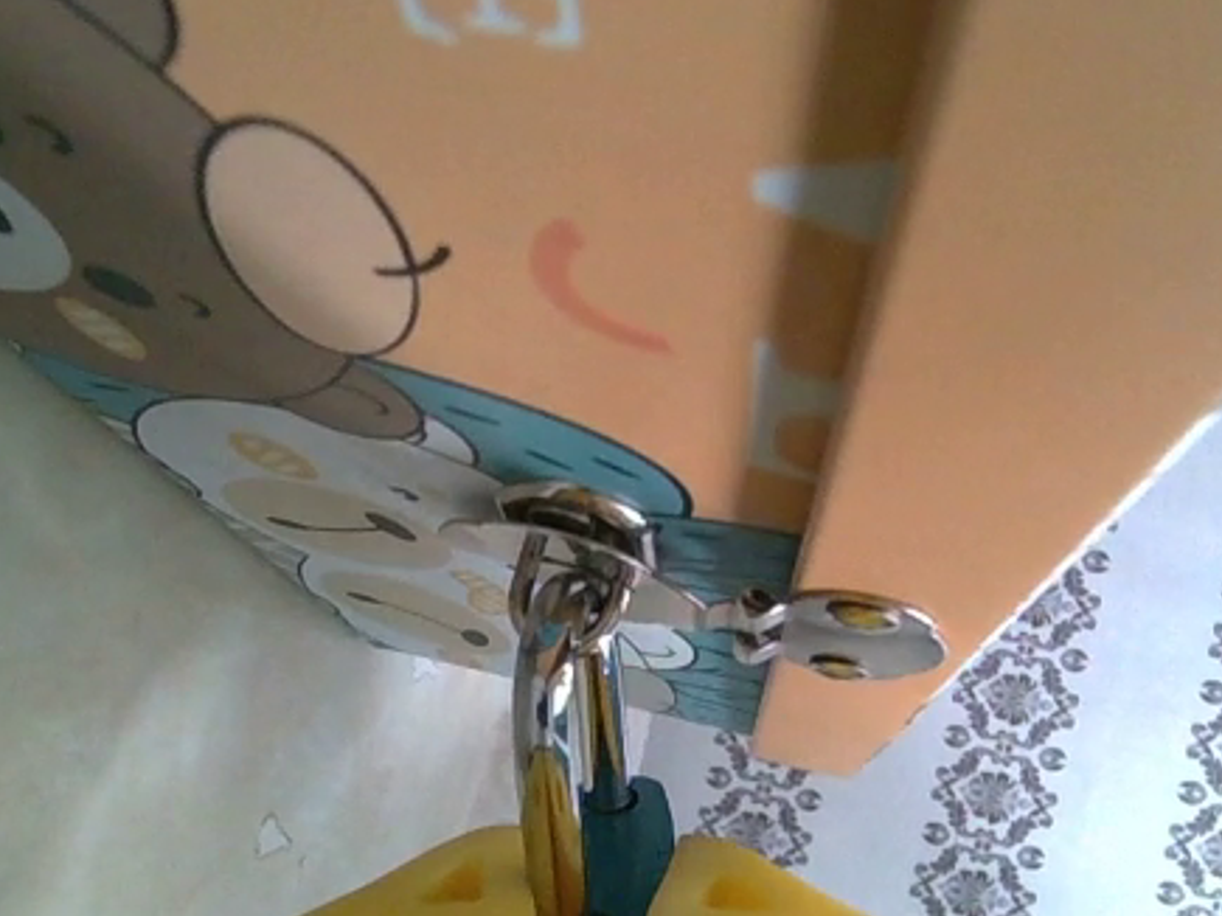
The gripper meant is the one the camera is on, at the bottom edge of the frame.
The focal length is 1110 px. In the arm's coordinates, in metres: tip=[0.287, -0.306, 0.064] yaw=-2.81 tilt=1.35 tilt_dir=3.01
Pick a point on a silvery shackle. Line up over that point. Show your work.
Silvery shackle: at (554, 692)
Where the gripper would land: (76, 765)
Error right in the picture ≈ 0.005 m
Error up in the picture ≈ 0.026 m
Picture right, in the arm's axes = (cos(yaw), sin(yaw)) = (cos(-2.81), sin(-2.81)) = (-0.946, -0.326)
Picture up, in the arm's axes = (-sin(yaw), cos(yaw)) = (0.326, -0.946)
Move = error right × picture right + error up × picture up = 0.005 × (-0.946, -0.326) + 0.026 × (0.326, -0.946) = (0.004, -0.026) m
Target = tip + move = (0.287, -0.306) + (0.004, -0.026) = (0.291, -0.332) m
Length of the move = √(0.004² + (-0.026)²) = 0.026 m
Lined up to begin with (within 0.02 m)? 0.026 ≥ 0.02, so no
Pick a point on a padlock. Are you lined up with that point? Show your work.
Padlock: at (619, 833)
Where the gripper would land: (76, 765)
Error right in the picture ≈ 0.002 m
Error up in the picture ≈ 0.012 m, ignoring height (the point only appears below the landing spot because of the viewpoint)
Picture right, in the arm's axes = (cos(yaw), sin(yaw)) = (cos(-2.81), sin(-2.81)) = (-0.946, -0.326)
Picture up, in the arm's axes = (-sin(yaw), cos(yaw)) = (0.326, -0.946)
Move = error right × picture right + error up × picture up = 0.002 × (-0.946, -0.326) + 0.012 × (0.326, -0.946) = (0.002, -0.012) m
Target = tip + move = (0.287, -0.306) + (0.002, -0.012) = (0.289, -0.318) m
Length of the move = √(0.002² + (-0.012)²) = 0.012 m
Lined up (within 0.02 m)? 0.012 < 0.02, so yes
